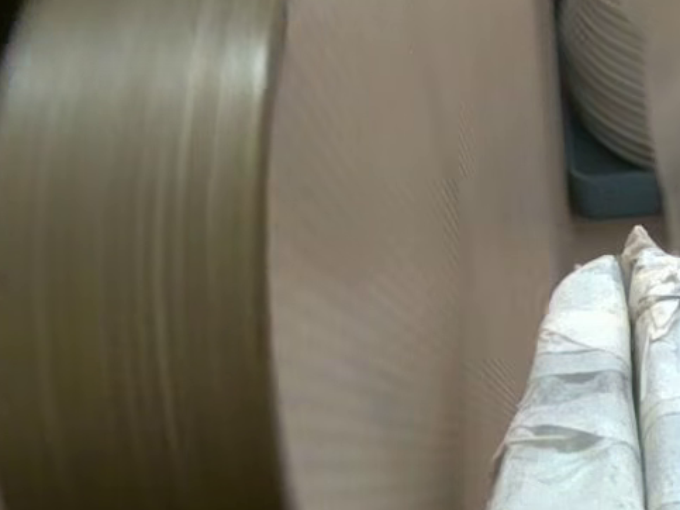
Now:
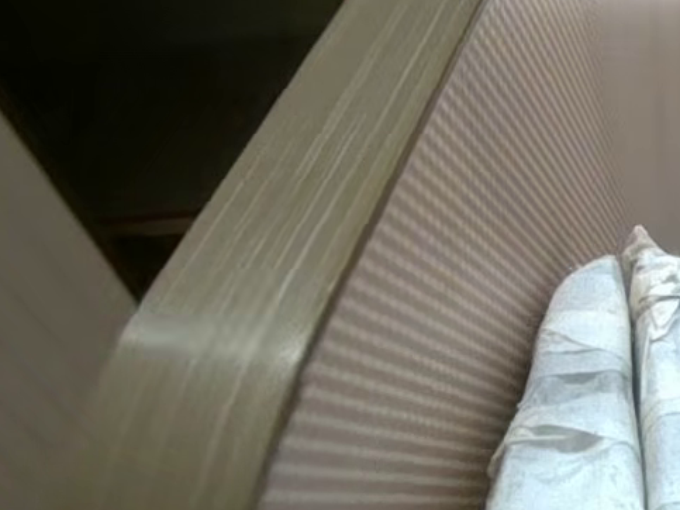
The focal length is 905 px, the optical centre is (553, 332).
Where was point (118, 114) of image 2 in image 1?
out of view
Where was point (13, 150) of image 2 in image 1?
out of view
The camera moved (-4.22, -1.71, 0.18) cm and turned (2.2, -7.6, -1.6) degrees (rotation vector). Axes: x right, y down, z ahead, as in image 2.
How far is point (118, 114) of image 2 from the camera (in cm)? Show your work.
Match in image 1: out of view, so can't triangulate
Depth ≈ 83.5 cm
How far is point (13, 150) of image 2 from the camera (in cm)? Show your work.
Match in image 1: out of view, so can't triangulate
Depth ≈ 52.1 cm
